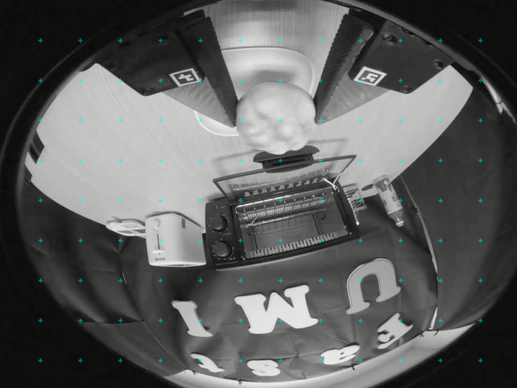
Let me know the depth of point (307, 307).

25 in.

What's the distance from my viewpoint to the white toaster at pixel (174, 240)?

16 in.

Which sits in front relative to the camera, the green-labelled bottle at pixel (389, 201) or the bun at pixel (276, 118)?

The bun.

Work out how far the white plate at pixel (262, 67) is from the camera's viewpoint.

5 in.

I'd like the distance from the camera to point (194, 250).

19 in.

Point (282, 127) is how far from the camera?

5 in.

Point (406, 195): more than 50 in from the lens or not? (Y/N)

N.

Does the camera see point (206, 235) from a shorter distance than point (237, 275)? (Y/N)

Y.

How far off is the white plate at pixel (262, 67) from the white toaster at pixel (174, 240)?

18 in.

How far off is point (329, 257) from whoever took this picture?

27 in.

